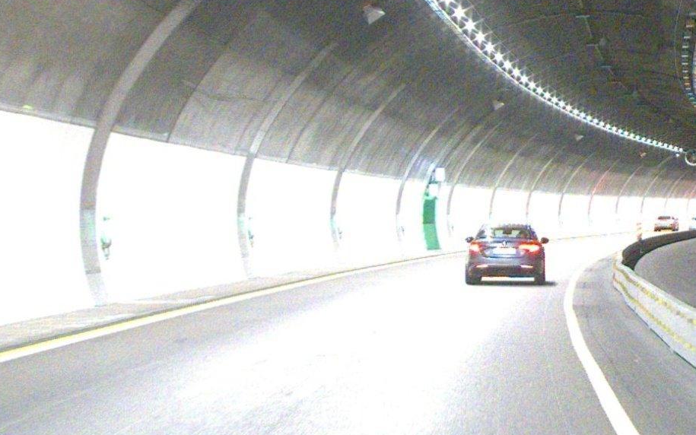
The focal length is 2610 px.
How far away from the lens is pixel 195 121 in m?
52.0

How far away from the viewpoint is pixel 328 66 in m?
64.7

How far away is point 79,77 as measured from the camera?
39.4 metres

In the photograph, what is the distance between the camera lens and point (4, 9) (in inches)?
1287

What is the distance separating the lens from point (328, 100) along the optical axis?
68.8 m

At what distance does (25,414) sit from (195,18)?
2548 cm

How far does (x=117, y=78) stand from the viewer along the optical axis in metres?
42.2

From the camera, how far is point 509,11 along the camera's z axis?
7885 cm

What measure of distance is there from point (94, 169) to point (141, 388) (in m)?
20.6

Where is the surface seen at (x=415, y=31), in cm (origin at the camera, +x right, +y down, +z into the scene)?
(186, -507, 7157)

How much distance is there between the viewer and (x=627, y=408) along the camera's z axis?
20.4 meters

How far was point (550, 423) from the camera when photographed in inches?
751

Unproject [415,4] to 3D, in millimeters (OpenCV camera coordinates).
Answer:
(1714, -5342, 66103)

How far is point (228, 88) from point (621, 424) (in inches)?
1372

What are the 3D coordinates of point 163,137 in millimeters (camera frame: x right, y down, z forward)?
(-3446, -1484, 48960)
